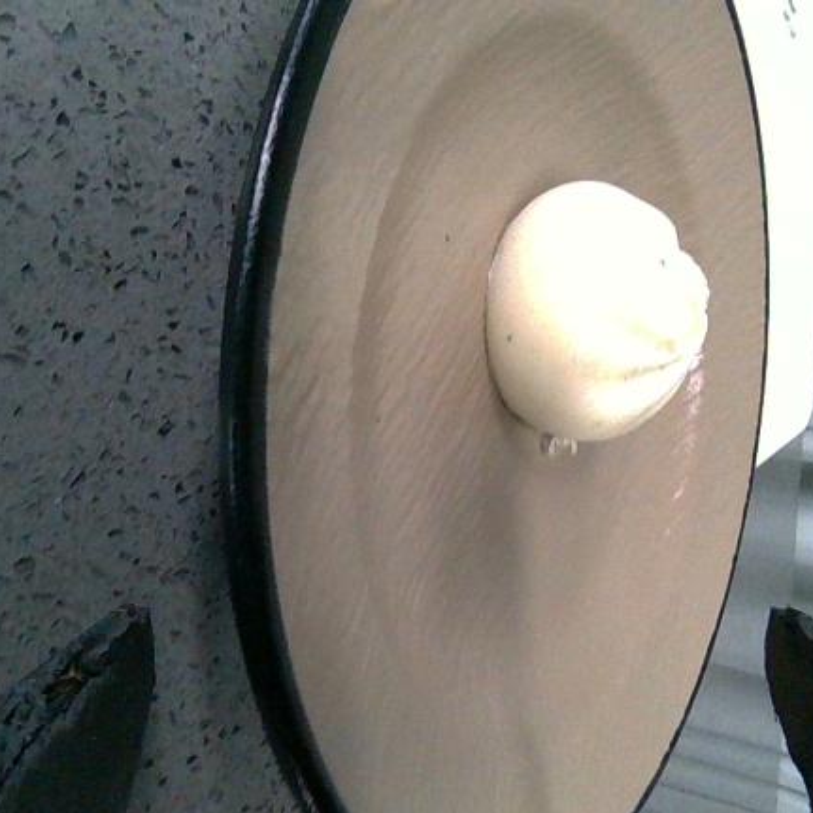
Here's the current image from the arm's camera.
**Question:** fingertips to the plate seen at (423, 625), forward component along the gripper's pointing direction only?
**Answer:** 0.038 meters.

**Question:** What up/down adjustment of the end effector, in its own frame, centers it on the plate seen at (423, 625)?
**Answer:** Down 0.033 meters.

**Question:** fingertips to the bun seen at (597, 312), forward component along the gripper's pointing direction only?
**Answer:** 0.065 meters.

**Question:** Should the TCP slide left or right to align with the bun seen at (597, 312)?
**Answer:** Right.

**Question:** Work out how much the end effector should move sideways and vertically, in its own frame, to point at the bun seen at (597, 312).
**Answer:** Right 0.033 meters, then up 0.022 meters.

